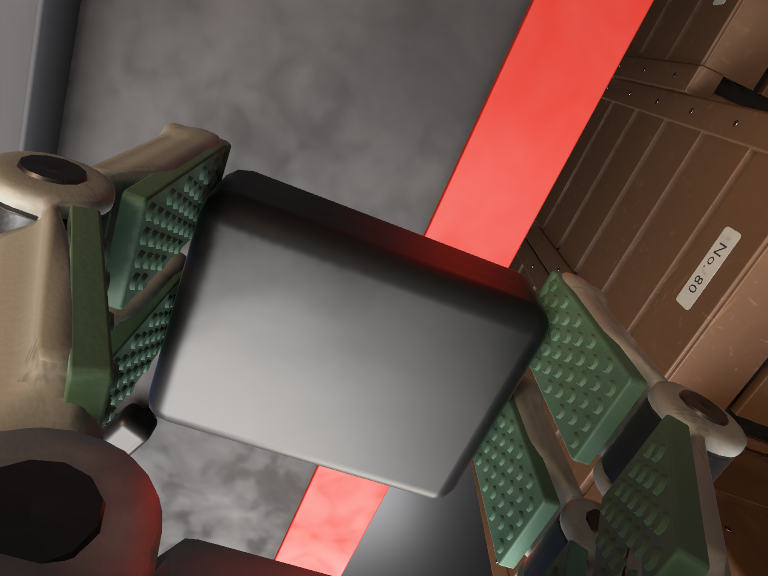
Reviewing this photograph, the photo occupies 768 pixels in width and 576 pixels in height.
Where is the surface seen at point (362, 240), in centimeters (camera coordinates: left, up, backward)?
(0.4, 1.0, -11.6)

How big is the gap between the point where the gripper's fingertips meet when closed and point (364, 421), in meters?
0.023

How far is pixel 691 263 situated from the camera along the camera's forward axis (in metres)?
0.477

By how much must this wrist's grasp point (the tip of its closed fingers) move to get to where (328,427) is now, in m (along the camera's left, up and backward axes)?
(0.007, -0.025, -0.002)

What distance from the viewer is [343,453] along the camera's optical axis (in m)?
0.134

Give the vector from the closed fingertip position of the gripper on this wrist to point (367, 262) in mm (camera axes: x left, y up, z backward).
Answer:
(-2, 13, 15)

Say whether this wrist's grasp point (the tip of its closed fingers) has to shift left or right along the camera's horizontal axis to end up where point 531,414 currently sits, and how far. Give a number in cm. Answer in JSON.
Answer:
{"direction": "right", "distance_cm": 4.0}

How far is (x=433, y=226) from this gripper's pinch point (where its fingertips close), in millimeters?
176

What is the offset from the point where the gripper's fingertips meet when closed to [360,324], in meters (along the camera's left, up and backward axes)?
(-0.001, 0.000, 0.009)

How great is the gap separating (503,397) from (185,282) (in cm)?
7.4

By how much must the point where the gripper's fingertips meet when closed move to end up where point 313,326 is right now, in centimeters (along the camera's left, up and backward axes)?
(0.9, 0.0, 0.9)

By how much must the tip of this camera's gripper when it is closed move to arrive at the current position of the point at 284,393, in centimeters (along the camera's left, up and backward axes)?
(1.7, -1.6, 0.2)

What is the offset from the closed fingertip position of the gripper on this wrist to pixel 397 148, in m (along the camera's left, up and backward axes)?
(-0.013, 0.079, -0.159)

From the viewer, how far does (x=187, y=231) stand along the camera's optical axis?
0.369 feet

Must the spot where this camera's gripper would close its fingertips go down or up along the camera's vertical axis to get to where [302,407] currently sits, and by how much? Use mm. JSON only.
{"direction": "down", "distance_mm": 20}

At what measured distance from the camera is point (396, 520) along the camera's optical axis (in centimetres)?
138.0

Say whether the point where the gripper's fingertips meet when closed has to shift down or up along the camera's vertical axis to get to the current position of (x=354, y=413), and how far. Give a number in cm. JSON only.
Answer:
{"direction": "down", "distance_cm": 2.1}

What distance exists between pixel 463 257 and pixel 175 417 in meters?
0.076

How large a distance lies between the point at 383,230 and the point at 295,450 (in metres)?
0.056

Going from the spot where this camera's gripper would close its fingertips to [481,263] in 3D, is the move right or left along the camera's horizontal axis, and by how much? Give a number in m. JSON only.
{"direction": "right", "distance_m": 0.029}
